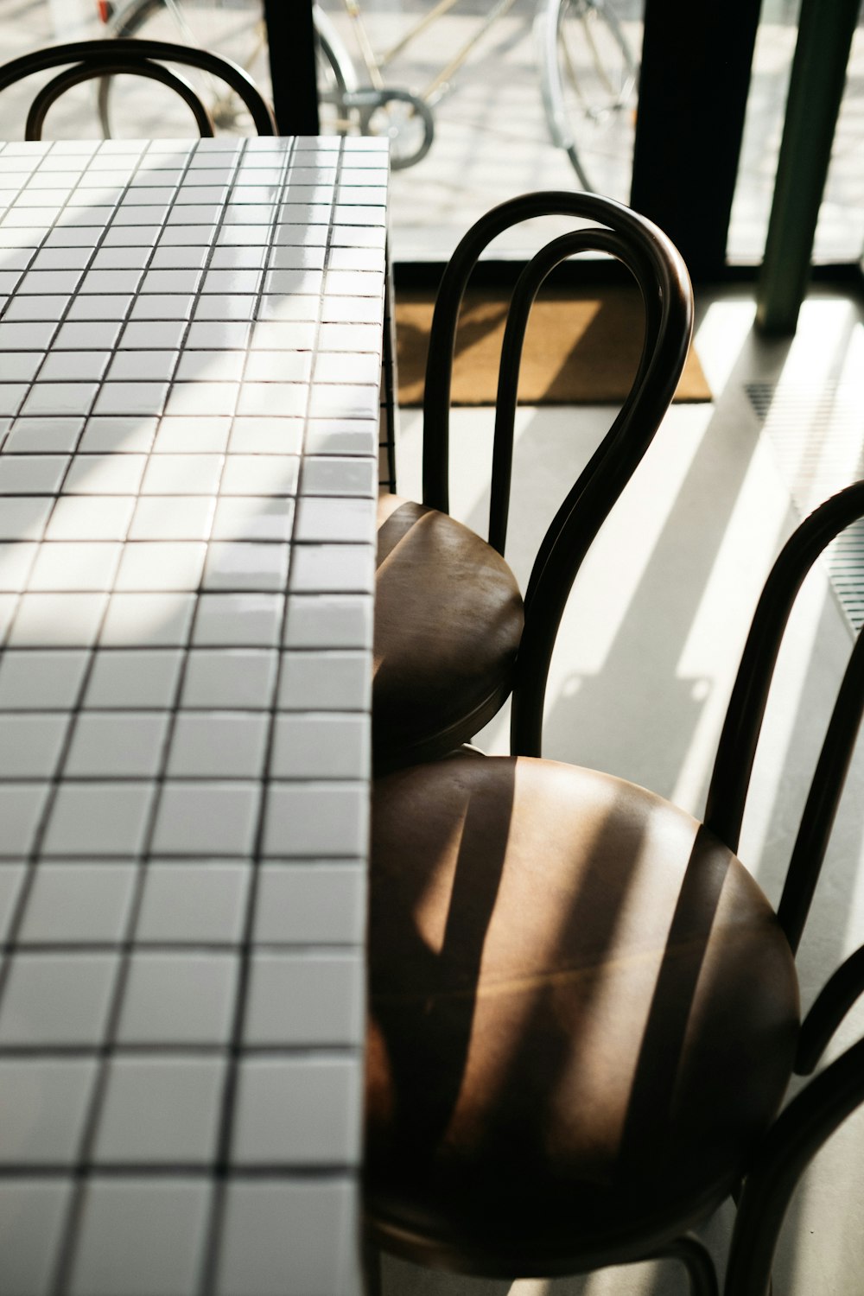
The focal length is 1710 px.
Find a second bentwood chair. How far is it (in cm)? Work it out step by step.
Location: (465, 573)
Endpoints: (403, 764), (617, 204)
Size in pixels = √((617 - 403)² + (764 - 204)²) = 599 px
True size ≈ 57.1 cm
Distance = focal length × true size / size in pixels = 1710 × 57.1 / 599 = 163.0 cm
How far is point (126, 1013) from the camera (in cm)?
105.5
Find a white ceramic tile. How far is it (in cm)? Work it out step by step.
Location: (308, 1107)
Endpoints: (235, 1122), (360, 1102)
Size in pixels = √((360 - 235)² + (1122 - 1102)²) = 127 px
True size ≈ 7.6 cm
Distance = focal length × true size / size in pixels = 1710 × 7.6 / 127 = 102.3 cm
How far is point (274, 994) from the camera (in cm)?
105.7
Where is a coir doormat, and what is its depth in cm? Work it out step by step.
Location: (552, 347)
Endpoints: (397, 345), (697, 358)
Size in pixels = √((697 - 397)² + (358 - 345)²) = 300 px
True size ≈ 56.3 cm
Distance = focal length × true size / size in pixels = 1710 × 56.3 / 300 = 320.9 cm
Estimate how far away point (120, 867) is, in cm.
111.7
